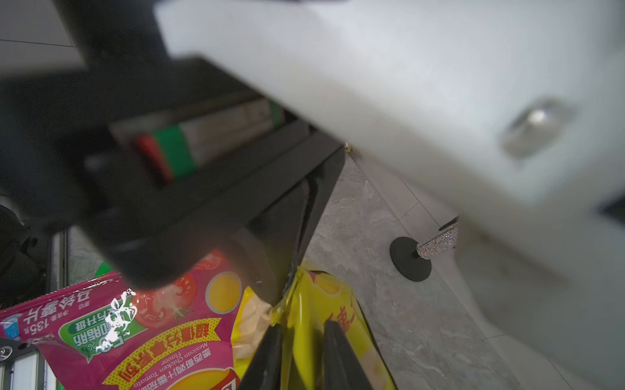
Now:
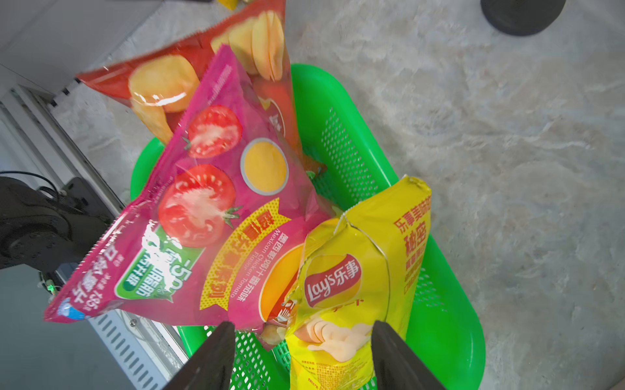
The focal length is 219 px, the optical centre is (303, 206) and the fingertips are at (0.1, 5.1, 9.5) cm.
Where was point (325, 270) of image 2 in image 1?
out of view
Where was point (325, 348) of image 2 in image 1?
out of view
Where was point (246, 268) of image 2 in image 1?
[163, 364]
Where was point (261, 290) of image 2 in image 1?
out of view
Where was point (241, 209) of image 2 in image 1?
[190, 313]
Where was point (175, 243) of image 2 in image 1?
[129, 314]
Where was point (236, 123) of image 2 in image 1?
[221, 257]
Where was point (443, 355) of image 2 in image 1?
out of view
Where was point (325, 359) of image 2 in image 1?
out of view
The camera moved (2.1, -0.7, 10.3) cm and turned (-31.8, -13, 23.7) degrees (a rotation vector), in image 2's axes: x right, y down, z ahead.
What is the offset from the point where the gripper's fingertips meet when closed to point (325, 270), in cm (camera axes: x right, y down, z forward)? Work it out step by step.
In image 1: out of view, so can't triangulate
Depth by eye ~ 14.4 cm
Right of the camera ~ 1.5 cm
Down from the camera ~ 3.9 cm
From the fingertips = (right, down, depth) - fingertips = (1.5, 3.9, 14.4) - (0.1, 5.1, 9.5) = (1.4, -1.2, 4.9) cm
Is that point where the fingertips would close? no
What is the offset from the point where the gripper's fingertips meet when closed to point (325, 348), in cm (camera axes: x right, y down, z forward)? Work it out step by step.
In image 1: out of view, so can't triangulate
Depth by eye ~ 14.7 cm
Right of the camera ~ 1.5 cm
Down from the camera ~ 8.9 cm
From the fingertips = (right, down, depth) - fingertips = (1.5, 8.9, 14.7) - (0.1, 5.1, 9.5) = (1.4, 3.8, 5.2) cm
Is that point where the fingertips would close? no
